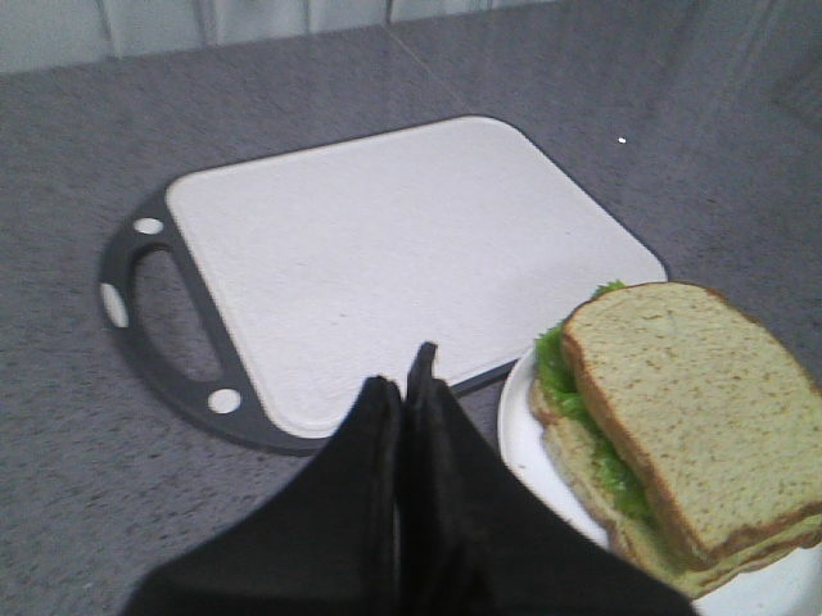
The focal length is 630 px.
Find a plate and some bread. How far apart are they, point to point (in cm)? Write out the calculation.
Plate: pixel (786, 589), depth ≈ 31.0 cm
Bread: pixel (700, 401), depth ≈ 31.0 cm
Offset across the image ≈ 10.2 cm
Depth offset = 31.0 − 31.0 = 0.0 cm
Total distance = √(offset across the image² + depth offset²) = √(10.2² + 0.0²) = 10.2 cm
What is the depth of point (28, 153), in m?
0.472
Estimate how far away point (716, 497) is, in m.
0.277
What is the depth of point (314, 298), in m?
0.401
